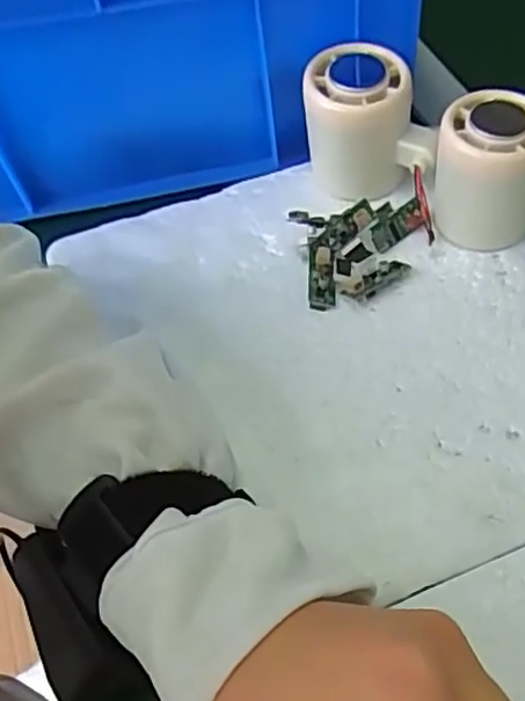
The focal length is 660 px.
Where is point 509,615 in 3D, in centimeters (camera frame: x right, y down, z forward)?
(10.0, 10.7, 24.0)

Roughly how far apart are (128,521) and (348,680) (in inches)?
4.02

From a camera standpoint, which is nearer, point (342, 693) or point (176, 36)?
point (342, 693)

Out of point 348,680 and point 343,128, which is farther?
point 343,128

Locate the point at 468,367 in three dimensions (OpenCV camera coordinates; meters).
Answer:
(0.102, 0.010, 0.322)

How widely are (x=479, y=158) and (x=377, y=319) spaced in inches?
3.47

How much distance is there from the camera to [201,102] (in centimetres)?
43.8

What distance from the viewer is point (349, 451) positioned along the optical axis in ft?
0.98

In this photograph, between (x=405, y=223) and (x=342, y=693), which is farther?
(x=405, y=223)

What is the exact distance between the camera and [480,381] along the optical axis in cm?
31.6

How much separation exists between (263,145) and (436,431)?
0.781ft

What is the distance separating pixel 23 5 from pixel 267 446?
0.749 feet

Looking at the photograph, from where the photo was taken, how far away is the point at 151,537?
210mm

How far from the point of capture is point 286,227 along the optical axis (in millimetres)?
396

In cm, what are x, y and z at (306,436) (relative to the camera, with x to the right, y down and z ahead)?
(2.2, 4.2, 30.8)

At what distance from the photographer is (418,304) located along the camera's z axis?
13.95 inches

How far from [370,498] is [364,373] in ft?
0.23

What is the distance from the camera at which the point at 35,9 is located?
377mm

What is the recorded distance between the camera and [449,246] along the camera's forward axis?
377mm

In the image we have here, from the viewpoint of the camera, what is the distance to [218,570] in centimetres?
20.4
